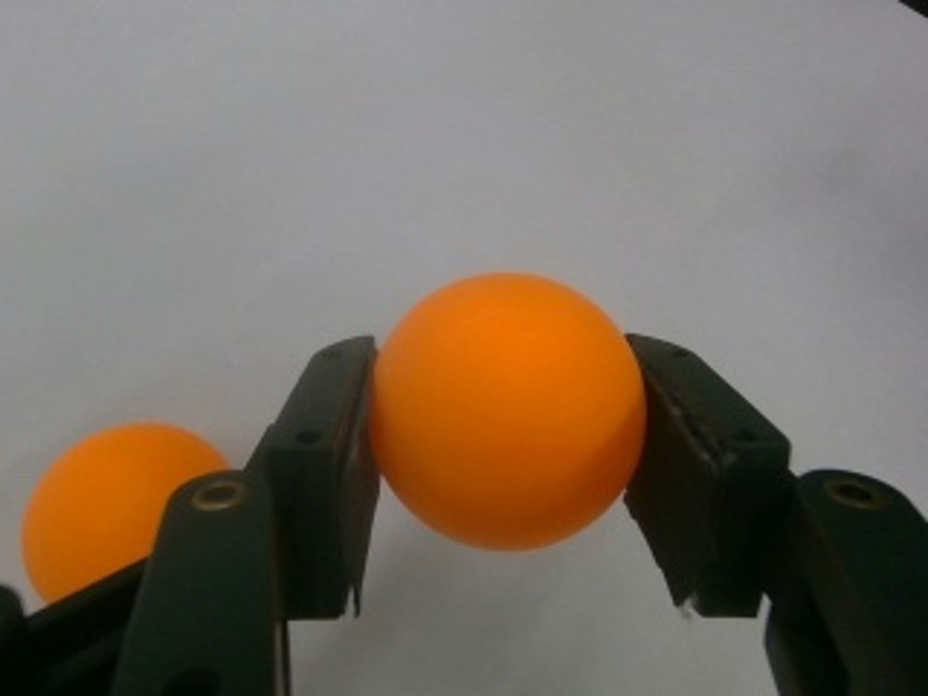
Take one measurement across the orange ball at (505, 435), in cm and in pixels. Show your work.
True size ≈ 3.3 cm
Edges: (494, 546), (522, 275)
Size in the image = √((522 - 494)² + (546 - 275)²) = 272 px
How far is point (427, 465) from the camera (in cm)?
7.1
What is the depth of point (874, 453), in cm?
20.2
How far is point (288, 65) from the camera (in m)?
0.225
